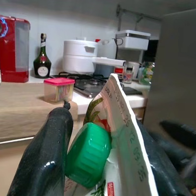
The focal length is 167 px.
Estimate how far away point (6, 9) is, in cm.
84.3
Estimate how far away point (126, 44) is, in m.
1.104
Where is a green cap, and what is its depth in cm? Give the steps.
Position in the image: (88, 154)
Edge pixels: (77, 183), (100, 127)
Apparent span = sqrt((100 - 77)^2 + (183 - 127)^2) = 61 px
Actual span: about 3.1 cm
Distance from the camera = focal length * actual span / apparent span = 167 * 3.1 / 61 = 8.5 cm
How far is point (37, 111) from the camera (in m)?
0.456
